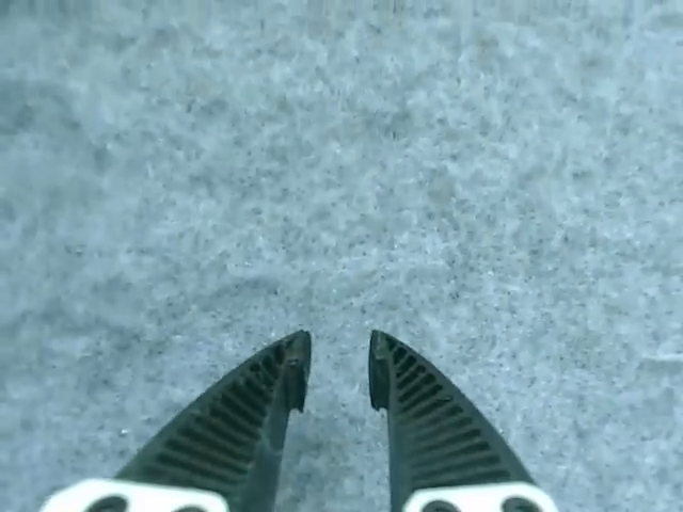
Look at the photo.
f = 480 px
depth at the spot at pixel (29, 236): 0.13 metres.
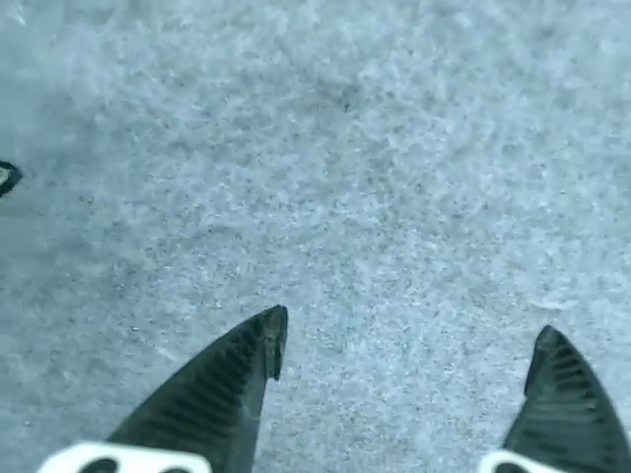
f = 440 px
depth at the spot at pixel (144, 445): 0.08 metres.
